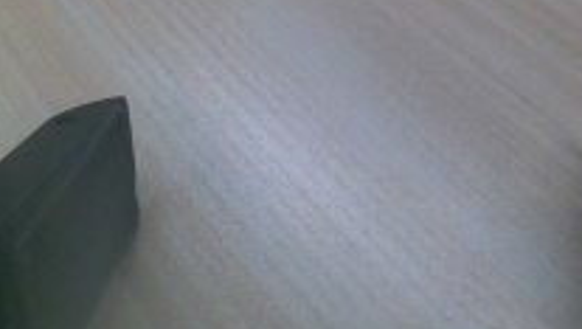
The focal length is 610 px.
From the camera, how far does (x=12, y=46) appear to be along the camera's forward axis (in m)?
0.123

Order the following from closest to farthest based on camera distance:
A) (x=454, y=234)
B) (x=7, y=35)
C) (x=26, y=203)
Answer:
(x=26, y=203)
(x=454, y=234)
(x=7, y=35)

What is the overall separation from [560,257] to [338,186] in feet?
0.128

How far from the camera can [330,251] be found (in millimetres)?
105

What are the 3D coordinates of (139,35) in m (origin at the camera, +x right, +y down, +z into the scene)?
(-0.031, -0.026, 0.123)

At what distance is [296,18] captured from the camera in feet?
0.400

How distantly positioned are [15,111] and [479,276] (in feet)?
0.294

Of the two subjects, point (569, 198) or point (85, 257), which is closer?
point (85, 257)

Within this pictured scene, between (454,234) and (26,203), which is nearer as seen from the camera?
(26,203)

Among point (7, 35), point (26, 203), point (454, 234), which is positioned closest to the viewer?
point (26, 203)

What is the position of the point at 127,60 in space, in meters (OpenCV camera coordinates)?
(-0.032, -0.021, 0.121)

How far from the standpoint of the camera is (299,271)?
0.340 ft

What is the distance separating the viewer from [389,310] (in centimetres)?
10.0

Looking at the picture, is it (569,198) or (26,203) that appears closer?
(26,203)

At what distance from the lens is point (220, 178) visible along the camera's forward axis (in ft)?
0.362

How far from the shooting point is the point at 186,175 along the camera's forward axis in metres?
0.111

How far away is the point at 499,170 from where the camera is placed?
0.353ft

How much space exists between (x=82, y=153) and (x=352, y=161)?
1.90 inches

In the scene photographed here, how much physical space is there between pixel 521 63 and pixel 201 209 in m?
0.066

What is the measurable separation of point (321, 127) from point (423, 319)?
37 mm

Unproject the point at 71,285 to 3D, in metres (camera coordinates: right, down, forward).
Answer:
(-0.027, 0.015, 0.078)

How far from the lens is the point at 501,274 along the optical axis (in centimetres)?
10.1

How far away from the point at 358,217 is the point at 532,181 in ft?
0.104
